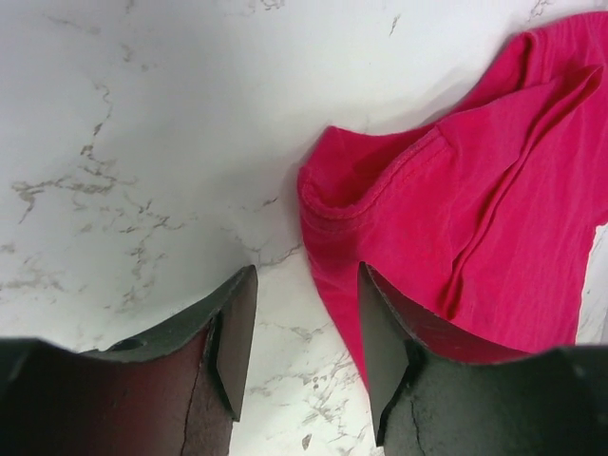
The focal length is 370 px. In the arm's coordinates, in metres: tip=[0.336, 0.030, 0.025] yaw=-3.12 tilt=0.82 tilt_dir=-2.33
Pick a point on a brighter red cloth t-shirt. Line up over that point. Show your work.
Brighter red cloth t-shirt: at (476, 208)
Where the gripper would land: (283, 262)
Error right in the image ≈ 0.132 m
Error up in the image ≈ 0.004 m
Image right, in the arm's axes = (cos(yaw), sin(yaw)) = (cos(-3.12), sin(-3.12)) = (-1.000, -0.022)
Image up, in the arm's axes = (-sin(yaw), cos(yaw)) = (0.022, -1.000)
Move = error right × image right + error up × image up = 0.132 × (-1.000, -0.022) + 0.004 × (0.022, -1.000) = (-0.132, -0.007) m
New position = tip + move = (0.336, 0.030) + (-0.132, -0.007) = (0.204, 0.023) m
Distance to move = √((-0.132)² + (-0.007)²) = 0.132 m
Lined up already (within 0.02 m)? 0.132 ≥ 0.02, so no
